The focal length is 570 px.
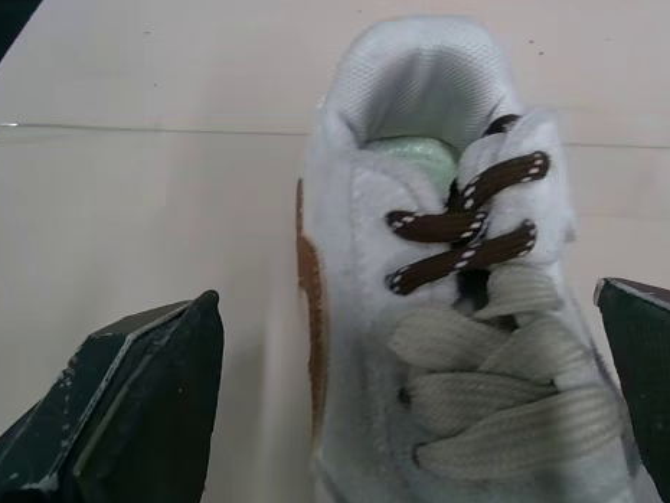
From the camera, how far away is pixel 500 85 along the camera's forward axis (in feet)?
0.448

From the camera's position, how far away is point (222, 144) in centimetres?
19.3

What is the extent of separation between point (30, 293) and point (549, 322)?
0.444 ft

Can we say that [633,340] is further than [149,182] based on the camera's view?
No

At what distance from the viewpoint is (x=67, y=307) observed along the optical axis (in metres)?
0.154

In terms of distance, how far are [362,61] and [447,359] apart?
80 millimetres

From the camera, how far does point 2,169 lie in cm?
19.3

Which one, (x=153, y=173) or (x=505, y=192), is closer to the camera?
(x=505, y=192)

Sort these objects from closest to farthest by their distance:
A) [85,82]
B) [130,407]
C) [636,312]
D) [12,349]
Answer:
[130,407] < [636,312] < [12,349] < [85,82]

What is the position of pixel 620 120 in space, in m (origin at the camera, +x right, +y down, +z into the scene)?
(0.102, -0.047, 0.199)

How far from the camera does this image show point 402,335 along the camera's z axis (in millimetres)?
102

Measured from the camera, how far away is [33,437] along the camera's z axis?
6.1 centimetres

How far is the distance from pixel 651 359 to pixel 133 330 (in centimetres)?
7.7

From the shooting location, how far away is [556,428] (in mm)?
92

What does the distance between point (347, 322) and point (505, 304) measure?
1.16 inches

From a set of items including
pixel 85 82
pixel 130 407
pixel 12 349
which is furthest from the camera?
pixel 85 82

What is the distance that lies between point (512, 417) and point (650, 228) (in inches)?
3.95

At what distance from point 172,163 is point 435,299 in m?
0.115

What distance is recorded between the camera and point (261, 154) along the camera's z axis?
190mm

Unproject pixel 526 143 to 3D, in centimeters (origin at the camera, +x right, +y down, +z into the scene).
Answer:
(4.0, -2.2, 11.6)

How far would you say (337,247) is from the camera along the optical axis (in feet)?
0.384

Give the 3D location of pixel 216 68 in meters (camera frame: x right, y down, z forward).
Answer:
(-0.044, -0.068, 0.215)

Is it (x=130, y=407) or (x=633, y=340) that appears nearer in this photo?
(x=130, y=407)
